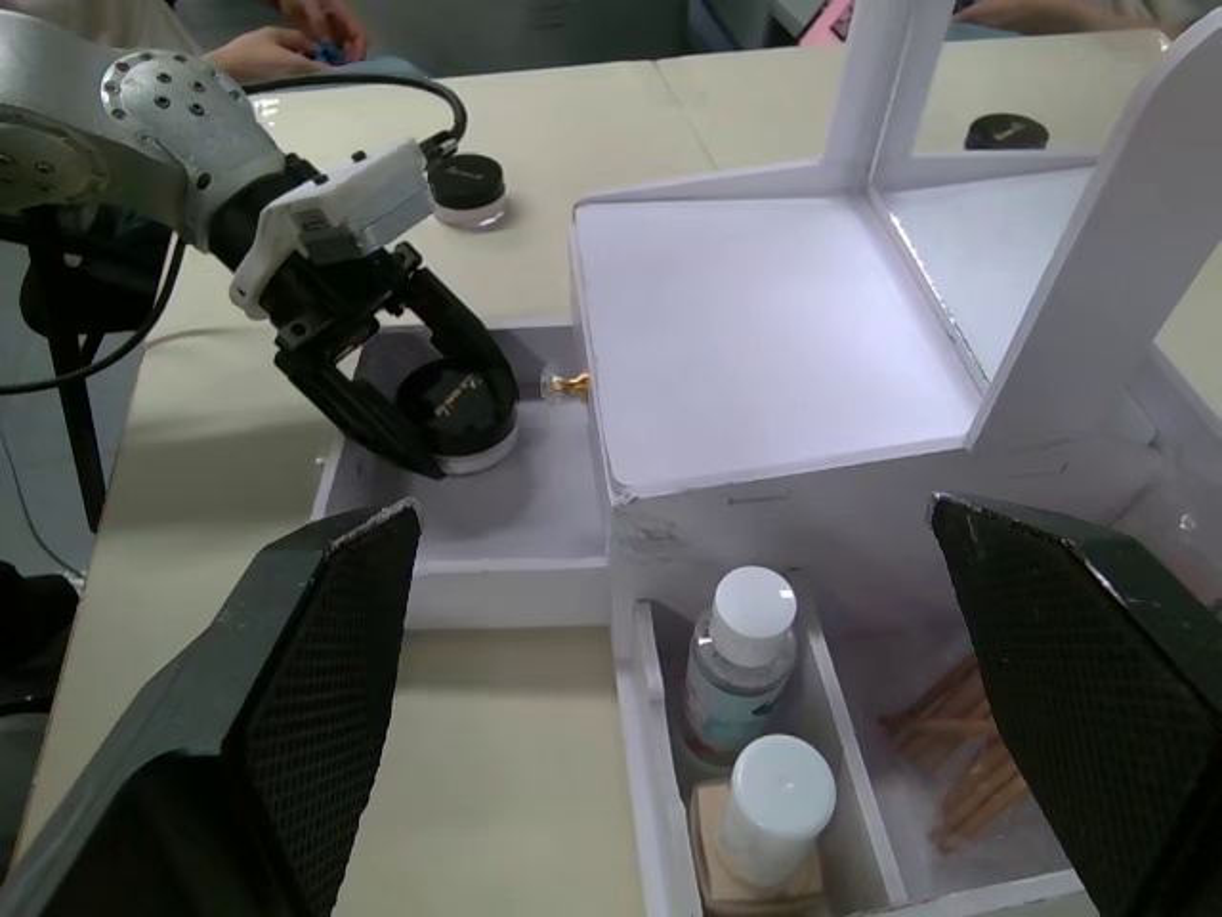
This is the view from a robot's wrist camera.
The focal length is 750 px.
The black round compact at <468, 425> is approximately 4.0 centimeters in width.
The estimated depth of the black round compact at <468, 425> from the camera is 34.0 centimeters.
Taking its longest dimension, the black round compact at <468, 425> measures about 5.6 centimeters.
